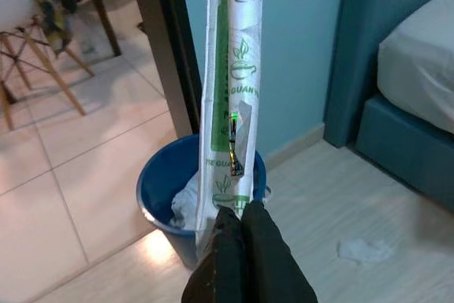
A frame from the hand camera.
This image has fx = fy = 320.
Would you say the small white scrap is wider than 0.03 m? Yes or no?
yes
Please tell me the depth of the long white-and-green paper wrapper as seen from the camera. Measure in m.
~0.123 m
